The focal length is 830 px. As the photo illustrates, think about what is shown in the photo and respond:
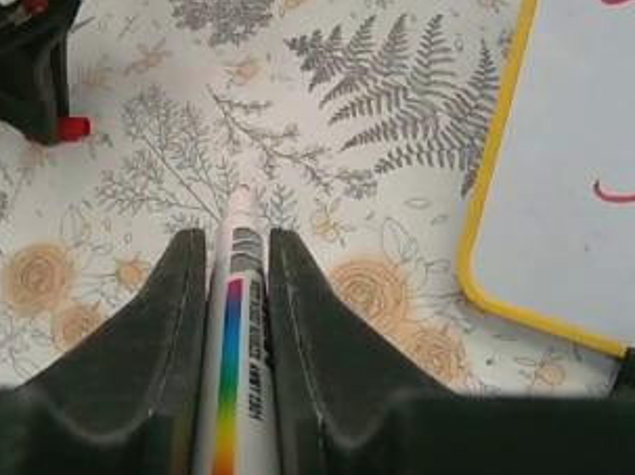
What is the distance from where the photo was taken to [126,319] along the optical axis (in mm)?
101

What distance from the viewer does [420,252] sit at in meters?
0.405

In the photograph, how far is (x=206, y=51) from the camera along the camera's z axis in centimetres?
47.5

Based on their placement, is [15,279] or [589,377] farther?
[15,279]

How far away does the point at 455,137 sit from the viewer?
42.7 centimetres

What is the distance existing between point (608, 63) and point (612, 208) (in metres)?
0.057

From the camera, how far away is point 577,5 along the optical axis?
1.064ft

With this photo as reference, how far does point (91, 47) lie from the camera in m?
0.491

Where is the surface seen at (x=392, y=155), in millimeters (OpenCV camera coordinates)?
(38, -43, 428)

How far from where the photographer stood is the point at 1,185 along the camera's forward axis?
458 mm

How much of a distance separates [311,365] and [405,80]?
14.70 inches

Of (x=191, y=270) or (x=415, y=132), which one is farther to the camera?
(x=415, y=132)

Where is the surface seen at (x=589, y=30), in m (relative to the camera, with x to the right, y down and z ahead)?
(0.107, -0.082, 0.325)

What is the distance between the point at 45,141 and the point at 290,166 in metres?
0.143

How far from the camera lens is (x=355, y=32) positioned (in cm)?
46.5

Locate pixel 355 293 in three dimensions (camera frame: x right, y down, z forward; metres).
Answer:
(0.017, 0.026, 0.400)

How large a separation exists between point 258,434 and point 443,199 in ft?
1.076

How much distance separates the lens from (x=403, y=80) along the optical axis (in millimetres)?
446

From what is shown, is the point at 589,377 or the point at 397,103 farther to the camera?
the point at 397,103

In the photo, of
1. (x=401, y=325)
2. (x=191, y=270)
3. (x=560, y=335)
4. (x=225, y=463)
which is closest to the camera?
(x=225, y=463)

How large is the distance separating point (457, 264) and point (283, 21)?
0.193m

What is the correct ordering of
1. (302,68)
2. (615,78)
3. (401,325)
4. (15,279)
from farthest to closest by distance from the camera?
(302,68) → (15,279) → (401,325) → (615,78)

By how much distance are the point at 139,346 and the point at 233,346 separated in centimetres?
2.1
